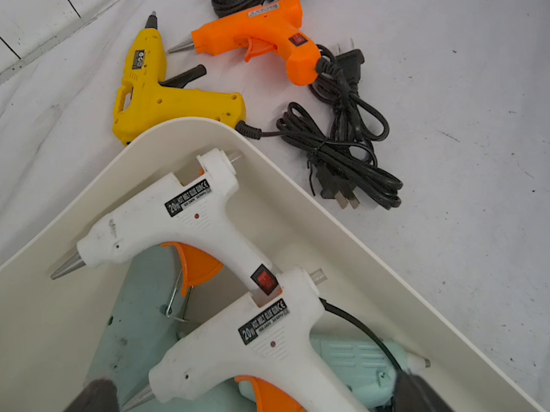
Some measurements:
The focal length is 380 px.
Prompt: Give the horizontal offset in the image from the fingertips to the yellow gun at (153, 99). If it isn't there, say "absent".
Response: left 7.2 cm

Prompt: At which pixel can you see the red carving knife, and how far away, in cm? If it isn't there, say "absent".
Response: absent

